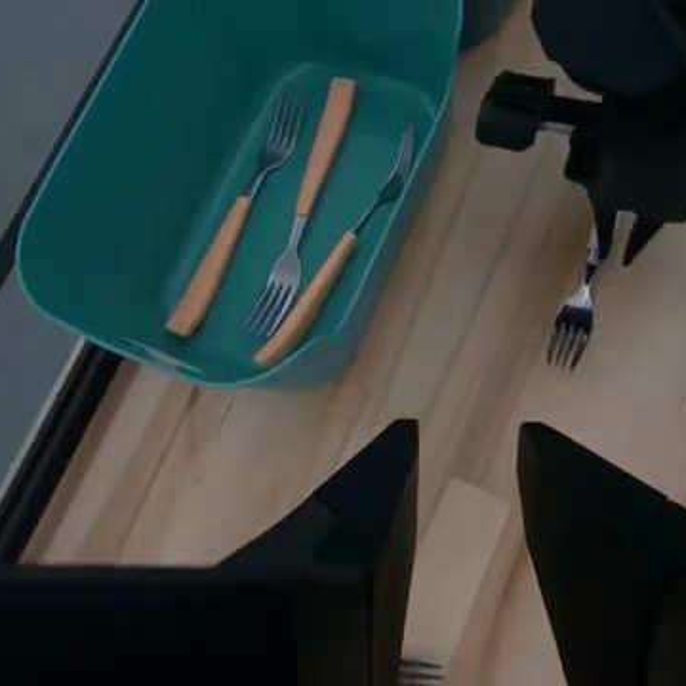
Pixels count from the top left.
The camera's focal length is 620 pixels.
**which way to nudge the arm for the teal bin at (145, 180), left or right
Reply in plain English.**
My answer: left.

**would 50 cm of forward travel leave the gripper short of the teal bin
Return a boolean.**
false

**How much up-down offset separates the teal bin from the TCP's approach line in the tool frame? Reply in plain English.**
Shift 2.3 cm up to line up.

